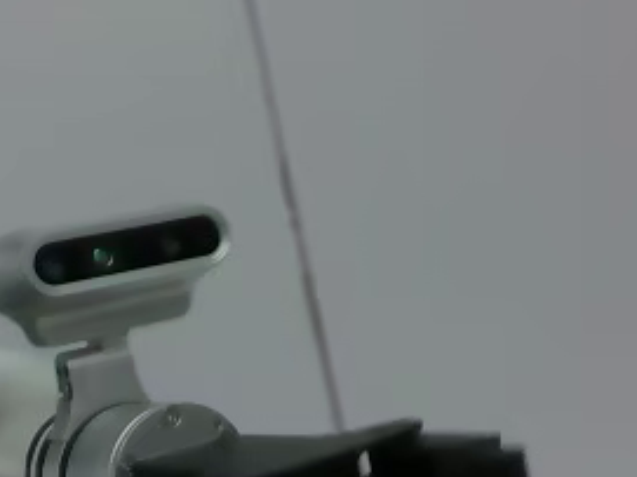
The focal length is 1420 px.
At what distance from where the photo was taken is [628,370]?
908 mm

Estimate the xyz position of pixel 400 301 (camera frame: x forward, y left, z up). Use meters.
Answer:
(0.883, -0.051, -0.039)

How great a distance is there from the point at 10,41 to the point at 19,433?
0.334 m

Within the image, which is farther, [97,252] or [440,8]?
[440,8]

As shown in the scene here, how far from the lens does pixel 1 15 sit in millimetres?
832

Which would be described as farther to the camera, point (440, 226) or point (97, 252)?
point (440, 226)

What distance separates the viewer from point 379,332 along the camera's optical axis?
883 mm

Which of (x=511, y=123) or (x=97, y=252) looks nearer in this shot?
(x=97, y=252)

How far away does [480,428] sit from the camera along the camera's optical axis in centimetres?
89.8

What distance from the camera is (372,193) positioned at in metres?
0.875

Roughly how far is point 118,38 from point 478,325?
11.12 inches

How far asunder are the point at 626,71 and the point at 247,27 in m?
0.234

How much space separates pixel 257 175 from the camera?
862 millimetres

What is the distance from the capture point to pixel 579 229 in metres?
0.895

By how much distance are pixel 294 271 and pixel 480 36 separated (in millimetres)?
181

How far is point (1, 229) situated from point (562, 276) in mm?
347

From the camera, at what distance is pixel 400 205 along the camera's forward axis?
878 millimetres

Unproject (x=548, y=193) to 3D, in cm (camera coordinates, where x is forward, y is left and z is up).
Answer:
(89.0, -14.1, 2.7)

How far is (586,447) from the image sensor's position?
2.982ft

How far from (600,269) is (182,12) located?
0.994 feet

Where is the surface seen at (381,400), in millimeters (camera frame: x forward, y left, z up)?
(888, -39, -101)
